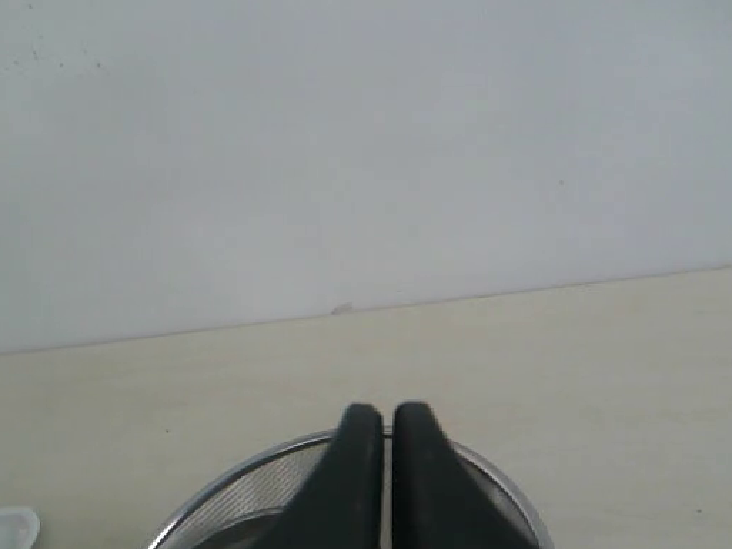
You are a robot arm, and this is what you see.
What's the depth to the spot at pixel (112, 375)? ~0.677 m.
distance camera the spot at pixel (170, 120) ~0.570 m.
Not the pixel distance, the real one: how far is the spot at pixel (707, 257) from the spot at pixel (460, 90)? ~0.252 m.
What's the depth of the spot at pixel (674, 228) in this frame? ~0.567 m.
Which has the lower depth value, the spot at pixel (707, 257) or the spot at pixel (159, 358)? The spot at pixel (707, 257).
Camera distance of the spot at pixel (434, 134)? ~0.546 m.
What's the camera's distance to the spot at pixel (460, 90)? ~0.523 m.
How far is the spot at pixel (674, 228) away from the spot at pixel (434, 134)? ~0.212 m.
